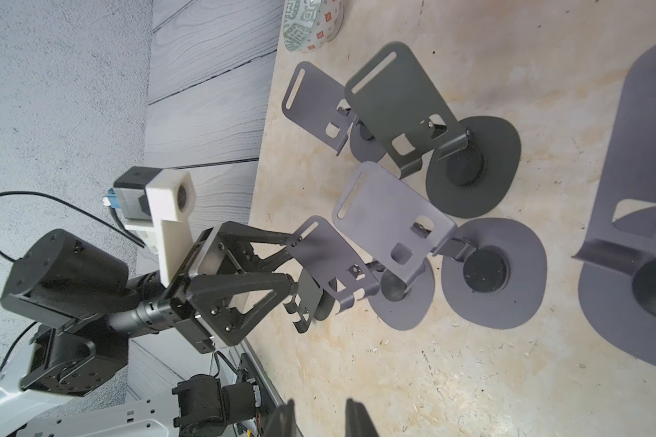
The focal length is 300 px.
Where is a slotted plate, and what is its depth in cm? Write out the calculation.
Pixel: (382, 213)
Edge pixels: (365, 250), (413, 190)
Span in the image = √((413 - 365)² + (250 - 190)²) = 77 px
Physical span ≈ 5.5 cm
Depth = focal length × physical span / span in the image = 300 × 5.5 / 77 = 21.4 cm
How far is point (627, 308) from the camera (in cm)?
17.9
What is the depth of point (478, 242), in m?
0.255
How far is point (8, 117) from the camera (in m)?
0.510
